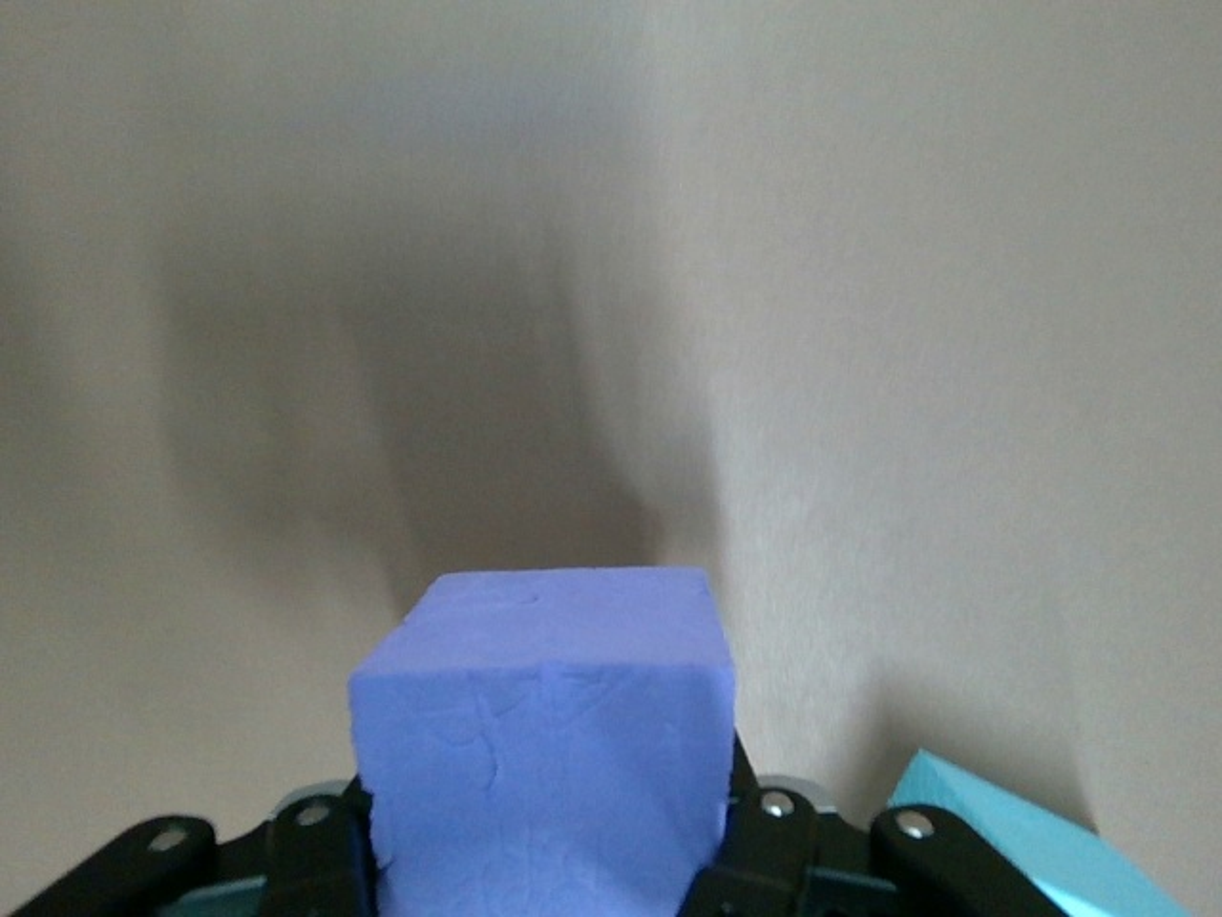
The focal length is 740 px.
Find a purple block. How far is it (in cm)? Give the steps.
Location: (545, 711)
Opposite edges: (354, 742), (732, 742)
Span in the image = 732 - 354 = 378 px
True span ≈ 5.6 cm
Depth = focal length * true span / span in the image = 740 * 5.6 / 378 = 11.0 cm
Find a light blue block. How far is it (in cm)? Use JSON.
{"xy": [1075, 868], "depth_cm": 16.9}
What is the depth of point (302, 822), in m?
0.110
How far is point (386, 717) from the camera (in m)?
0.107
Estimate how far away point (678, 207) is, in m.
0.193
